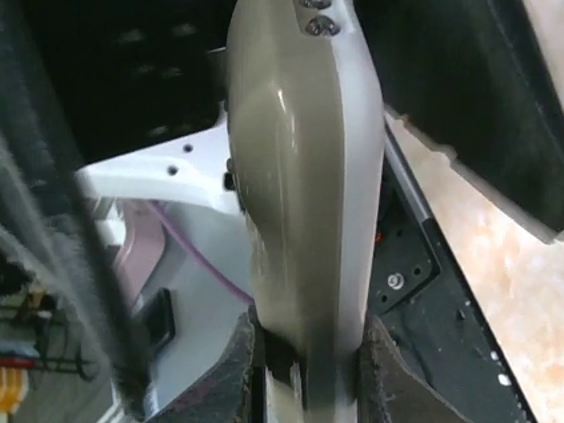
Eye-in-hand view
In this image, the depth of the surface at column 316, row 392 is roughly 11.5 centimetres.
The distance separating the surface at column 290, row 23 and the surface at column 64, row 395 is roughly 339.7 centimetres.
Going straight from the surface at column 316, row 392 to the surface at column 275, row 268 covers 3.5 centimetres.
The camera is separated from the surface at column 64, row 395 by 311.7 centimetres.
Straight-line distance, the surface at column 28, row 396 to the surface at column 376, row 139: 396.2 centimetres.
